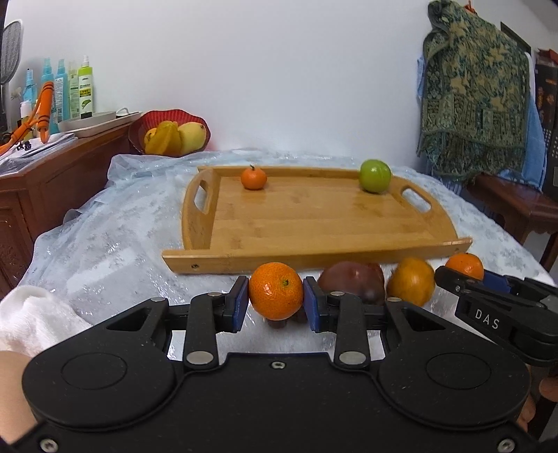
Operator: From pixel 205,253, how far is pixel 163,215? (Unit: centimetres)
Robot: 14.6 centimetres
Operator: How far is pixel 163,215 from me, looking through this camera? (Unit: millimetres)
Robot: 344 millimetres
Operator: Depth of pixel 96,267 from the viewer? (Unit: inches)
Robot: 9.7 inches
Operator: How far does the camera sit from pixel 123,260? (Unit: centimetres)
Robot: 26.1 centimetres
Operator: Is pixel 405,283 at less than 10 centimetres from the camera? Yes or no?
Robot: no
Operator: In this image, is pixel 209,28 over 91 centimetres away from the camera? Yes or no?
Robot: no
